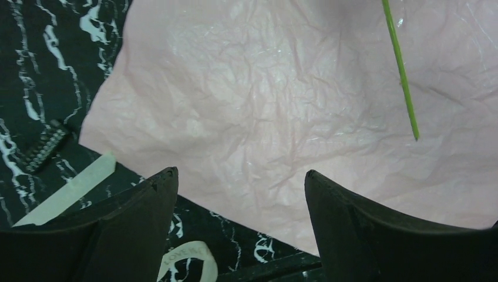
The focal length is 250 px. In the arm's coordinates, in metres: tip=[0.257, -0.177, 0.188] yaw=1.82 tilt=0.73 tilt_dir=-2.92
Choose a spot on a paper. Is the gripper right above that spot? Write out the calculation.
Paper: at (249, 96)
Spot straight below the gripper: (238, 137)
Offset right in the image ~ 0.013 m
Offset up in the image ~ 0.051 m
Image right, in the arm's axes = (cos(yaw), sin(yaw)) = (cos(1.82), sin(1.82)) = (-0.247, 0.969)
Image up, in the arm's axes = (-sin(yaw), cos(yaw)) = (-0.969, -0.247)
Move = offset right * image right + offset up * image up = 0.013 * (-0.247, 0.969) + 0.051 * (-0.969, -0.247) = (-0.053, 0.000) m
Target = tip + move = (0.257, -0.177) + (-0.053, 0.000) = (0.204, -0.177) m
Length of the move = sqrt((-0.053)**2 + 0.000**2) = 0.053 m
Lined up (within 0.02 m)? 0.053 >= 0.02, so no
